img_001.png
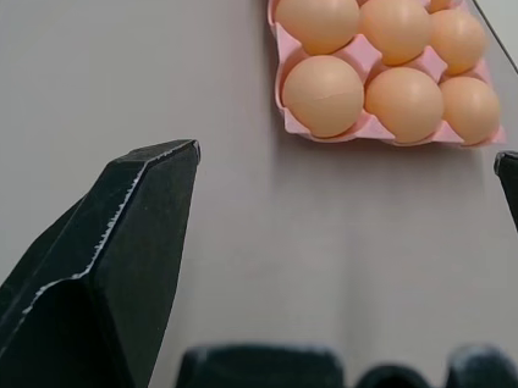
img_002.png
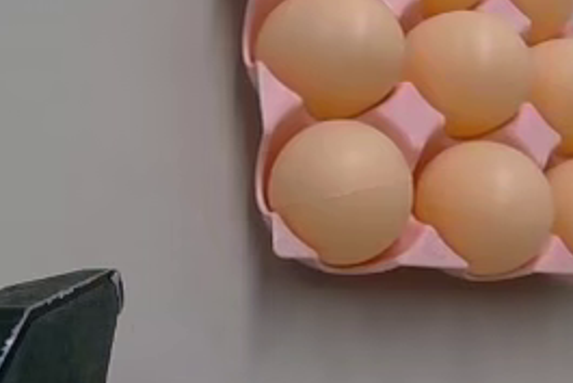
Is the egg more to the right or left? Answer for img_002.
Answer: right
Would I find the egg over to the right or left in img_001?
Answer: right
